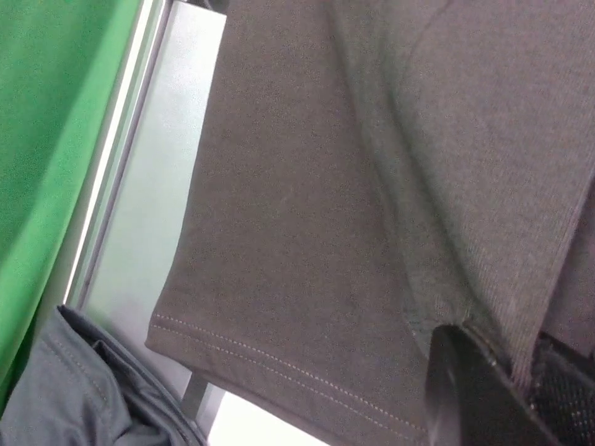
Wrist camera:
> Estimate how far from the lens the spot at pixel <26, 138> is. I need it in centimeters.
26.7 cm
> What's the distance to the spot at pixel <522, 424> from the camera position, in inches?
3.3 in
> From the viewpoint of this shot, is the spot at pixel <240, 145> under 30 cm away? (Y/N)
Y
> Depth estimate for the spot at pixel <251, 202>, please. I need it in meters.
0.189 m
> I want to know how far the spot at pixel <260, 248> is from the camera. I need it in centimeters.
18.8 cm
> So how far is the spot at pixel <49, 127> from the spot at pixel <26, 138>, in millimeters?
14 mm
